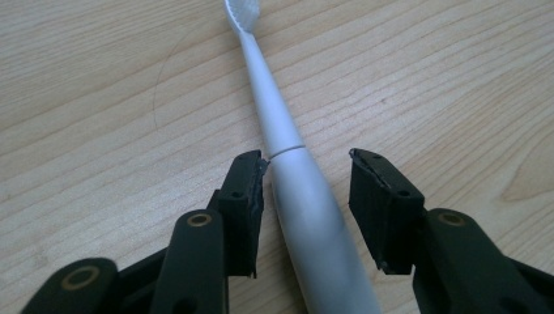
1. Looking at this photo, what's the depth of pixel <15, 135>, in centimetres? Round it. Write numbers in words.
twelve centimetres
2. Which of pixel <136, 151> and pixel <239, 177> is at the greater distance from the camera?
pixel <136, 151>
3. Tell me which of pixel <292, 106> and pixel <237, 164> sits nearer to the lens.
pixel <237, 164>
4. Order the toothbrush at <297, 190> and pixel <481, 15> by distance to the camera: which is closest?
the toothbrush at <297, 190>
5. Tell me the distance from the viewpoint to pixel <35, 102>. Report lengths in centimetres. Round it. Write numbers in words.
thirteen centimetres
6. Using depth, how far is the toothbrush at <297, 190> from pixel <15, 135>, in centimetres? Round it. Write numbers in words.
thirteen centimetres
